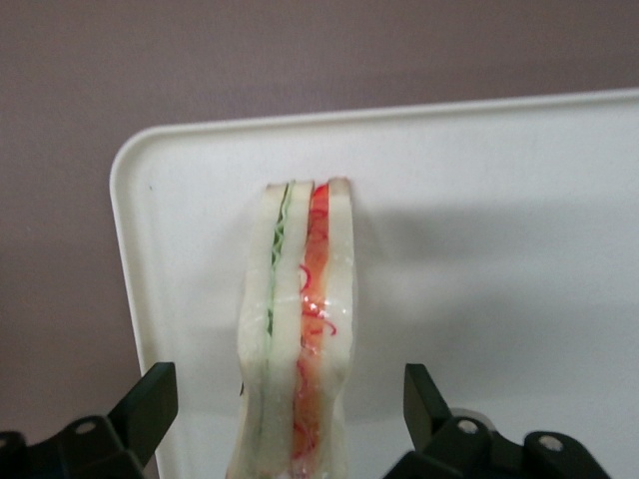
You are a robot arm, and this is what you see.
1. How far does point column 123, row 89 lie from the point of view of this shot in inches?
8.5 in.
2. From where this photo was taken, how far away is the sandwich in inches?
6.0 in.
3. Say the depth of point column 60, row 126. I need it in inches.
8.7 in.
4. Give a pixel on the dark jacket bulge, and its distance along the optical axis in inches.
I don't see any dark jacket bulge in this image.
